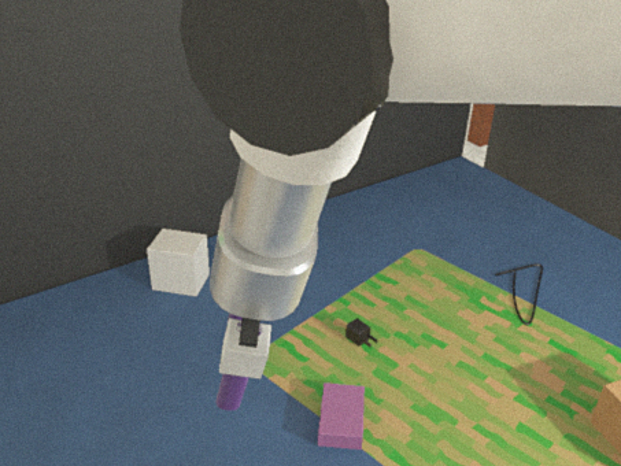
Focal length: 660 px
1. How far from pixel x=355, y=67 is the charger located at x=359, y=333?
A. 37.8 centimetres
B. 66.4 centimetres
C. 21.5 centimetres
B. 66.4 centimetres
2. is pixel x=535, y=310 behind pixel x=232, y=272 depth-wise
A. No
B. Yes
B. Yes
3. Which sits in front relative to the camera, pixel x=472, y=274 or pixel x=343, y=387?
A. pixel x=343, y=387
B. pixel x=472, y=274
A. pixel x=343, y=387
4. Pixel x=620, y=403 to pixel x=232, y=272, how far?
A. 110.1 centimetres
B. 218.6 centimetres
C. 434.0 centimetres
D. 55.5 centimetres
D. 55.5 centimetres
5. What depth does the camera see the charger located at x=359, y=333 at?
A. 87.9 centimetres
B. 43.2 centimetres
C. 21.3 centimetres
A. 87.9 centimetres
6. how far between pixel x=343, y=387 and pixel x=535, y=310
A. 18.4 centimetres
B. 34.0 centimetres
B. 34.0 centimetres
